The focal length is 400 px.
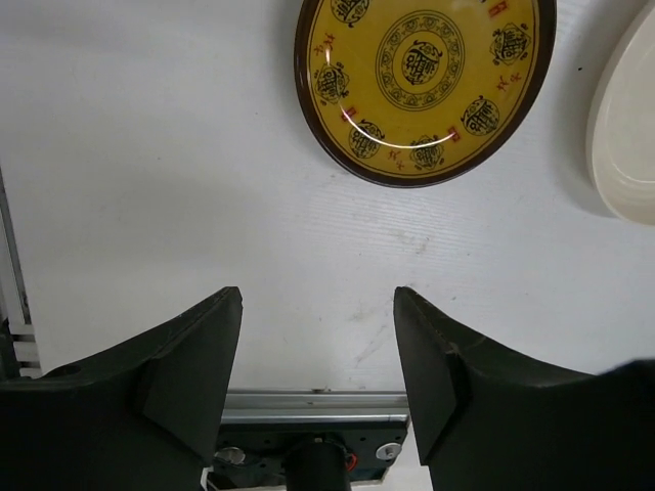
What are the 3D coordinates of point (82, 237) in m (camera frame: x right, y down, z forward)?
(-0.164, -0.009, 0.263)

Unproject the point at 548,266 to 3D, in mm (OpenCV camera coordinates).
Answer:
(189, 13, 346)

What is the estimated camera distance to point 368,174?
0.251m

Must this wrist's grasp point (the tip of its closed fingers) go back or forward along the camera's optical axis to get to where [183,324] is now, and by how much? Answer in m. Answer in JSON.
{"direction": "back", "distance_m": 0.046}

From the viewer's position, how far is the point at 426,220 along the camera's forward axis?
0.988ft

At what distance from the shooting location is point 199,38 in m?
0.216

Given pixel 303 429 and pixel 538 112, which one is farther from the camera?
pixel 303 429

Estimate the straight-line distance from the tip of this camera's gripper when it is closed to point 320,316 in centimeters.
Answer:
18.6

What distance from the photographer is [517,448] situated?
5.6 cm

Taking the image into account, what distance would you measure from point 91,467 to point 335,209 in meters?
0.234

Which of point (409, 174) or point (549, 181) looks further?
point (549, 181)

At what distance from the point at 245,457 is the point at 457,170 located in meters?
0.352

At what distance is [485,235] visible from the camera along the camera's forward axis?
0.318m

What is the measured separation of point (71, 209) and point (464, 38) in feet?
0.860

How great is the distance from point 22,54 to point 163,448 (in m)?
0.228

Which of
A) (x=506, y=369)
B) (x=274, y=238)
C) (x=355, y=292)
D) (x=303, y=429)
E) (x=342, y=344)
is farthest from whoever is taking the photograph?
(x=303, y=429)

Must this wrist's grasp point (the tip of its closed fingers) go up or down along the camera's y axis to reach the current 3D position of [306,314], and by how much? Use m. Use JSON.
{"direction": "down", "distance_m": 0.036}

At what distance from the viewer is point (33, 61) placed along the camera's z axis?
0.209 m

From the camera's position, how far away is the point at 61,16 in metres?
0.201

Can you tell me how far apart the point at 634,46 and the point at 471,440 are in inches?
11.91

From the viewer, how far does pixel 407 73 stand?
0.235 metres

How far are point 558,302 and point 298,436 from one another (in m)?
0.283

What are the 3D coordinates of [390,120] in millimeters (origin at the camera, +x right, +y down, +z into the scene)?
(37, -81, 248)

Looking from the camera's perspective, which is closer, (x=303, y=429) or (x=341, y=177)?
(x=341, y=177)

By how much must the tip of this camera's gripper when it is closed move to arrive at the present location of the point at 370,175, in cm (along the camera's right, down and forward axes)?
(3.1, -6.4, 10.2)

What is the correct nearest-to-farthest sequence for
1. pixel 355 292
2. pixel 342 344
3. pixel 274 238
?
pixel 274 238 → pixel 355 292 → pixel 342 344

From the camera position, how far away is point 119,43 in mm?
211
